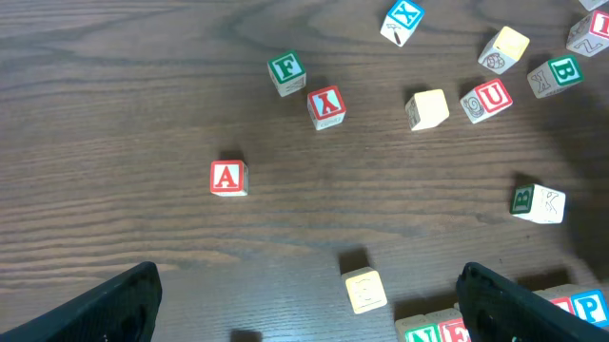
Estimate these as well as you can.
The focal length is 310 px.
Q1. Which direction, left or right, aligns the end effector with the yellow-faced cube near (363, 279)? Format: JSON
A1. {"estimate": "right"}

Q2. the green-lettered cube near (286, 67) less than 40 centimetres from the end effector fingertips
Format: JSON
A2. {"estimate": true}

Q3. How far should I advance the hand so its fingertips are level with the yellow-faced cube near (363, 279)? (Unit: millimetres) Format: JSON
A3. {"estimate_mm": 132}

